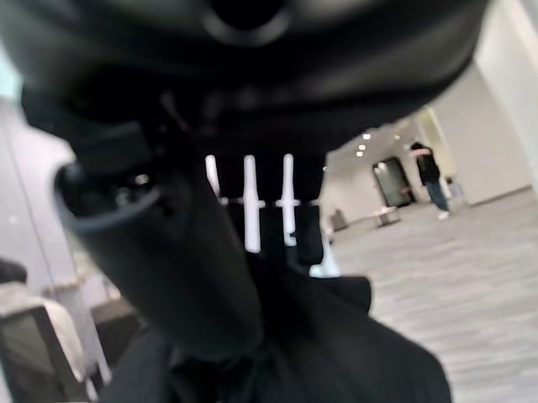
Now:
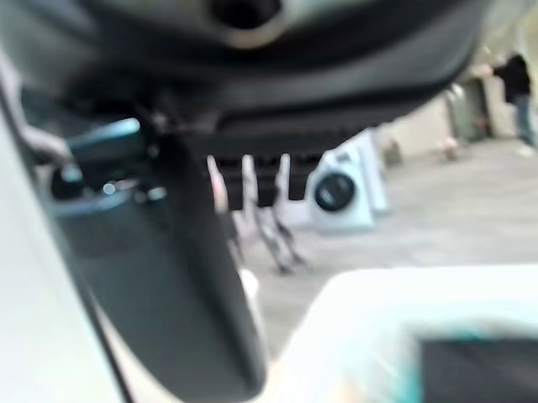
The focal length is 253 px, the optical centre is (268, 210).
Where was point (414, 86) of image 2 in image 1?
on the gripper
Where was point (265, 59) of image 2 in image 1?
on the gripper
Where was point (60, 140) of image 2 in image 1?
on the gripper
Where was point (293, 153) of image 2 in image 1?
on the gripper
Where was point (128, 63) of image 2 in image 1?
on the gripper
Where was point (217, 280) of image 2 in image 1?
on the gripper
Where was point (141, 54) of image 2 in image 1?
on the gripper
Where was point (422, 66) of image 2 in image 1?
on the gripper
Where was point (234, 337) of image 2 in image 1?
on the gripper
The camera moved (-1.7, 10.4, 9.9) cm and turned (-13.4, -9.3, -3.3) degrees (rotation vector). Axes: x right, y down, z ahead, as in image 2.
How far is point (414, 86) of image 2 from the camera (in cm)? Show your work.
Match in image 1: it moves with the camera, so can't triangulate
Depth ~ 5.6 cm
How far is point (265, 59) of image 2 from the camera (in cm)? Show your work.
Match in image 1: it moves with the camera, so can't triangulate
Depth ~ 4.9 cm
